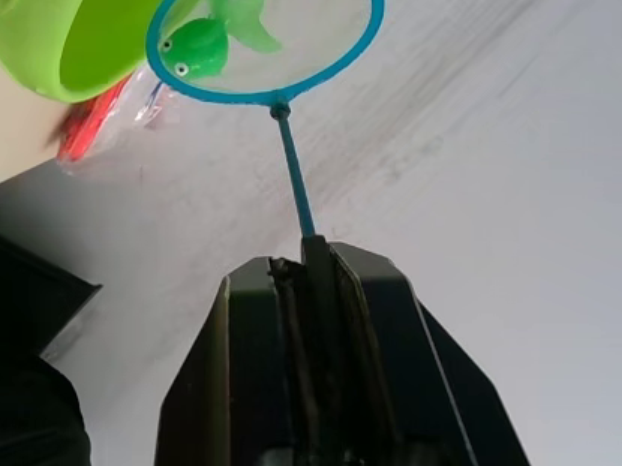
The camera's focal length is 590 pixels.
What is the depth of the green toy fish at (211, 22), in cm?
17.3
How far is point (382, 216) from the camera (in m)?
0.813
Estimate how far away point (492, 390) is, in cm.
6.6
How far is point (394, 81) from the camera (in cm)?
76.2
